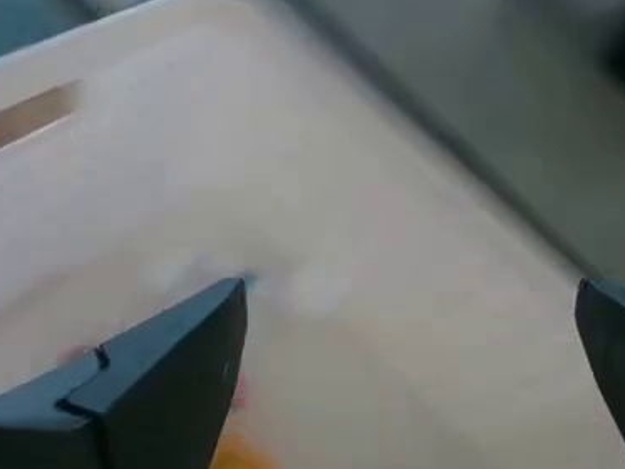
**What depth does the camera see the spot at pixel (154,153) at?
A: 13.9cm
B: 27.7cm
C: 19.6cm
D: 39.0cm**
D

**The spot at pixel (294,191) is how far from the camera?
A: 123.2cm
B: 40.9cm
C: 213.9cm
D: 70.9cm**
B

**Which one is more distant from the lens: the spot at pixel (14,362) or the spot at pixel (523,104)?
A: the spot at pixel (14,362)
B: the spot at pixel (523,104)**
B

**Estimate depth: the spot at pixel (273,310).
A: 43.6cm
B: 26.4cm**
A

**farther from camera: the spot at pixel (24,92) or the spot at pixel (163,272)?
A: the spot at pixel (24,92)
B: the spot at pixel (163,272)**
B

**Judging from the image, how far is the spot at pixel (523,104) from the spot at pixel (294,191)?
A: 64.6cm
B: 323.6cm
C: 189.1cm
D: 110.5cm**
C

